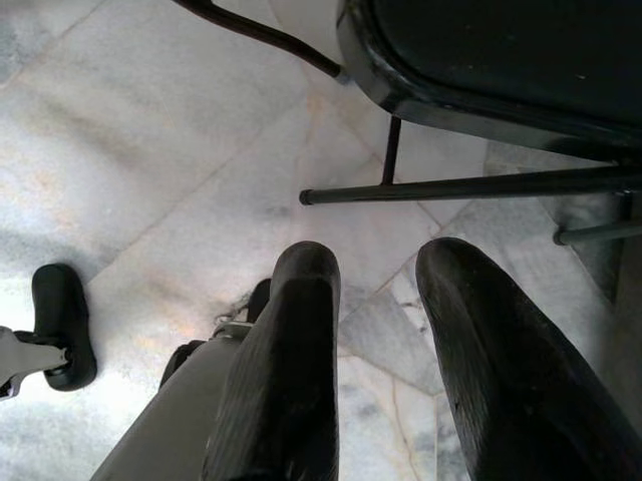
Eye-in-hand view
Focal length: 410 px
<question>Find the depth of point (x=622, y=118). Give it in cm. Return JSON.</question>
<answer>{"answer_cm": 27.0}</answer>
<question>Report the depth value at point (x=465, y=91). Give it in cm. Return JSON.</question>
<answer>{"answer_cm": 25.3}</answer>
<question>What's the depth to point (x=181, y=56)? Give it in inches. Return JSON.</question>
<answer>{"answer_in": 25.2}</answer>
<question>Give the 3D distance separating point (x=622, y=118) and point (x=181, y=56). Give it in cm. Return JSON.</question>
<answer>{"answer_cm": 60.4}</answer>
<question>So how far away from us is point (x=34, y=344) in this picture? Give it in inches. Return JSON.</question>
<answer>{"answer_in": 21.6}</answer>
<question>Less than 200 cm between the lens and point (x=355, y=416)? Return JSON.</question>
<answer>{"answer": true}</answer>
